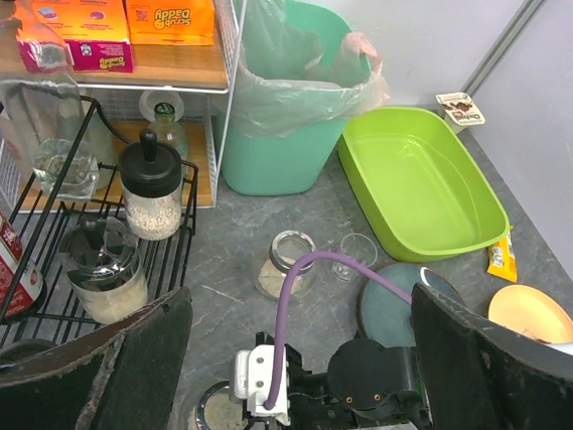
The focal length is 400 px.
The z-distance from the camera to the black-lidded jar at pixel (x=149, y=163) is 40 cm.
Side to side, the width of the black-lidded jar at pixel (x=149, y=163) is about 6 cm.
From the lens, the blue plate is about 67 cm away.
